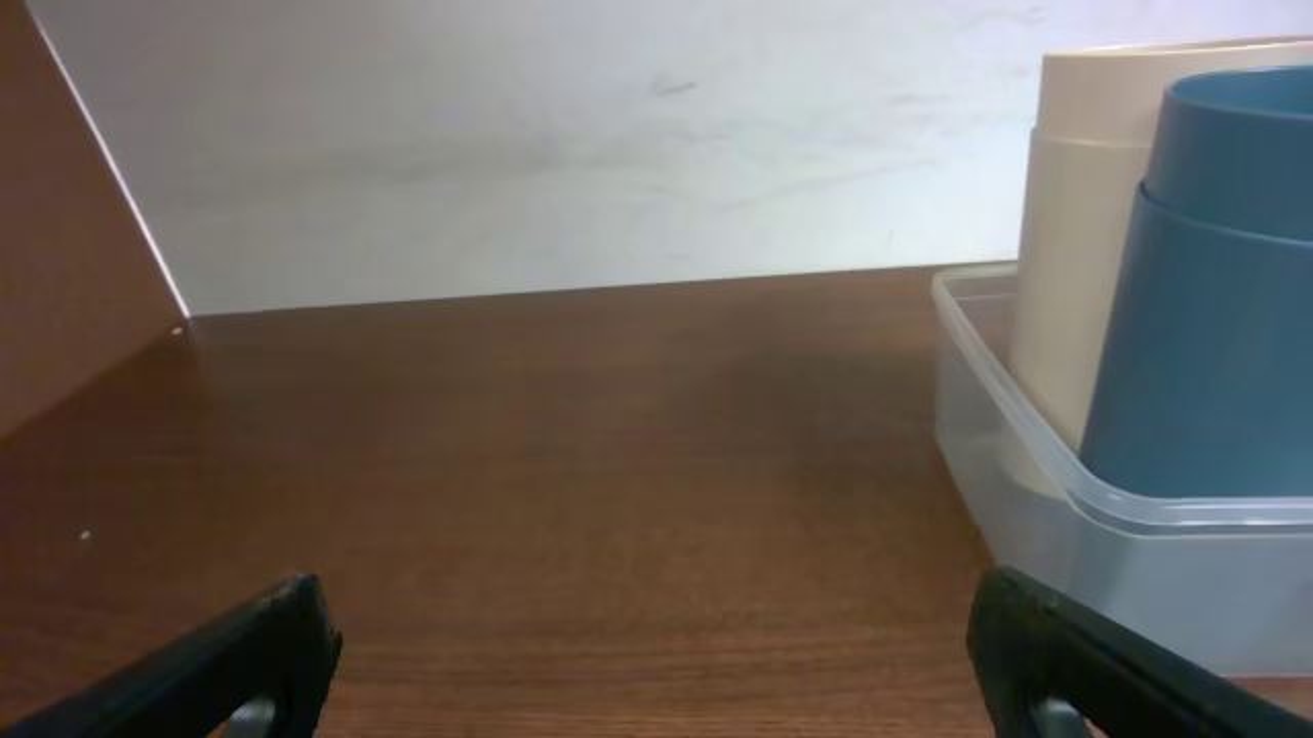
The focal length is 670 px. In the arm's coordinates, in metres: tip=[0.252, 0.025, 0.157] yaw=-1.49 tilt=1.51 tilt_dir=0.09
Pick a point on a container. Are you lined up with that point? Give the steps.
Container: at (1186, 564)
Where the gripper would land if it went straight down: below the image
Gap right in the image ≈ 0.167 m
Gap up in the image ≈ 0.094 m
Image right, in the arm's axes = (cos(yaw), sin(yaw)) = (cos(-1.49), sin(-1.49)) = (0.081, -0.997)
Image up, in the arm's axes = (-sin(yaw), cos(yaw)) = (0.997, 0.081)
Move = gap right * image right + gap up * image up = 0.167 * (0.081, -0.997) + 0.094 * (0.997, 0.081) = (0.107, -0.159) m
New position = tip + move = (0.252, 0.025) + (0.107, -0.159) = (0.359, -0.134) m
Length of the move = sqrt(0.107^2 + (-0.159)^2) = 0.192 m
Lined up (within 0.02 m)? 0.192 >= 0.02, so no
